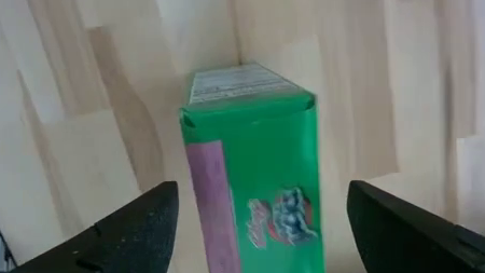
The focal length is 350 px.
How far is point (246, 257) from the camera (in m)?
0.11
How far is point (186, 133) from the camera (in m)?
0.10
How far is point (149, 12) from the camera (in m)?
0.20
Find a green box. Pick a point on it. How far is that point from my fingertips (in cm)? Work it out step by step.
Where the fingertips would meet: pixel (272, 201), depth ≈ 10.9 cm
Green box: pixel (248, 113), depth ≈ 9.9 cm
Ahead = object depth − fingertip depth = 9.9 − 10.9 = -1.0 cm
Right of the fingertips ≈ -0.8 cm
Down from the fingertips ≈ -2.6 cm
Distance = √(ahead² + right² + down²) = √((-1.0)² + (-0.8)² + (-2.6)²) = 2.9 cm
